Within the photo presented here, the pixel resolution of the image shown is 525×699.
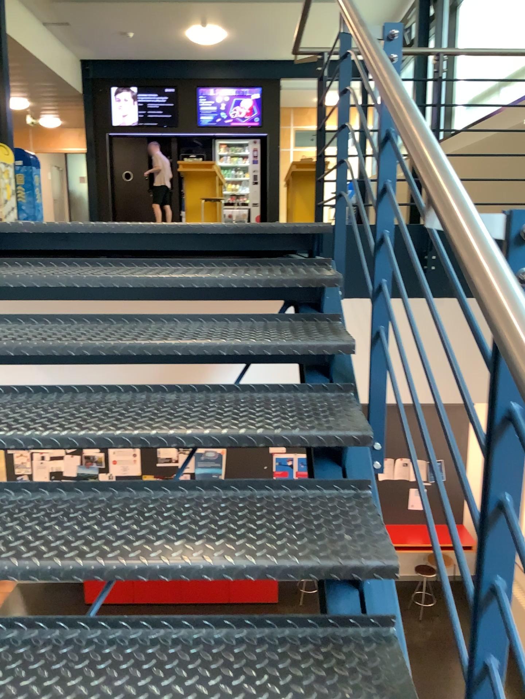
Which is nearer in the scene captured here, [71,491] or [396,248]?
[71,491]

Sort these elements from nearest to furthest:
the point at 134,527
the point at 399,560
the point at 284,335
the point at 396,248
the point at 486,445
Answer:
1. the point at 486,445
2. the point at 399,560
3. the point at 134,527
4. the point at 396,248
5. the point at 284,335

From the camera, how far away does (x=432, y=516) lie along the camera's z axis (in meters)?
1.18

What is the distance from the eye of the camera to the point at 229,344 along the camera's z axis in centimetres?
174

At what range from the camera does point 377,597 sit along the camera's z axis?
4.14 ft

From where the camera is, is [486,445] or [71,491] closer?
[486,445]

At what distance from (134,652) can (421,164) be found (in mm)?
1041

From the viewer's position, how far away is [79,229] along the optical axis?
227cm

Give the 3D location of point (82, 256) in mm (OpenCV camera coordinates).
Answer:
(-693, -329, 2254)

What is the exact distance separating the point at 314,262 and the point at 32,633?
60.0 inches

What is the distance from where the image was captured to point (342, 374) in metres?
1.83

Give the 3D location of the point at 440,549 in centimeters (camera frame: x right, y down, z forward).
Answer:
(35, 40, 114)

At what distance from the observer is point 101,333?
1804 mm

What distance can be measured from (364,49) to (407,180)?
1.35ft

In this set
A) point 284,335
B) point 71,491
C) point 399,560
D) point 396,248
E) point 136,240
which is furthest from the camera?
point 136,240

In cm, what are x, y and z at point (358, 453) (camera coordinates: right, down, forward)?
(26, 29, 154)

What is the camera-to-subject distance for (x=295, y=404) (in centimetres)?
162

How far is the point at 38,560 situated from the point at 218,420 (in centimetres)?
53

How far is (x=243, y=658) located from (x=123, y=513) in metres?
0.42

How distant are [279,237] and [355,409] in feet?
3.11

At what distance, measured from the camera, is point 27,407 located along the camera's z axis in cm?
160

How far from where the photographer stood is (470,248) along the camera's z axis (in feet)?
2.06
